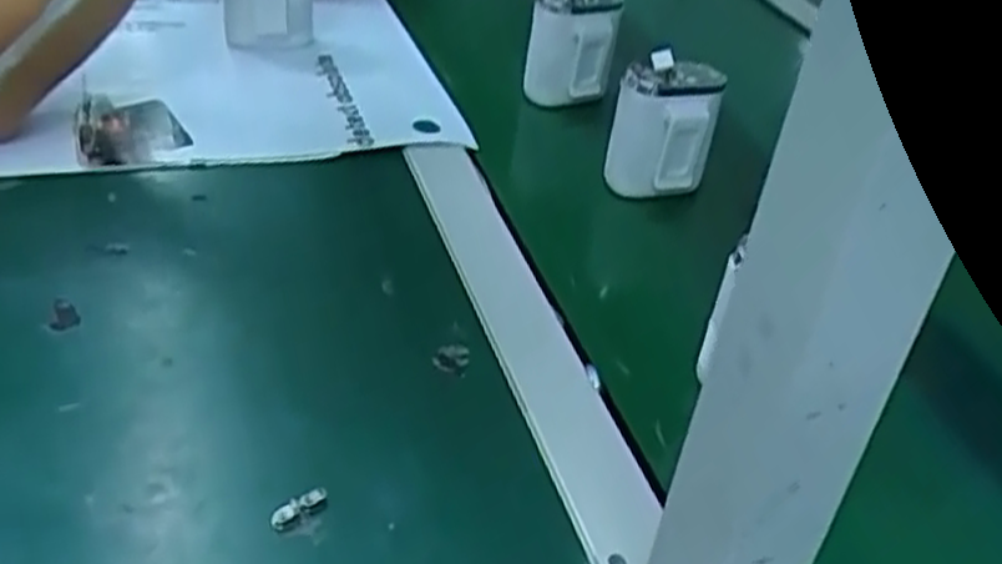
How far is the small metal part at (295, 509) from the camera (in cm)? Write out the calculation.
Endpoints: (271, 526), (327, 491)
Actual size ≈ 2.7 cm
Size in pixels = √((327 - 271)² + (526 - 491)²) = 66 px
Focal length ≈ 990 px
Depth = focal length × actual size / size in pixels = 990 × 2.7 / 66 = 40.5 cm
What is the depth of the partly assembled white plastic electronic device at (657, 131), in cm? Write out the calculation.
Endpoints: (669, 47), (630, 198)
Actual size ≈ 10.0 cm
Size in pixels = √((669 - 630)² + (198 - 47)²) = 156 px
Depth = focal length × actual size / size in pixels = 990 × 10.0 / 156 = 63.5 cm
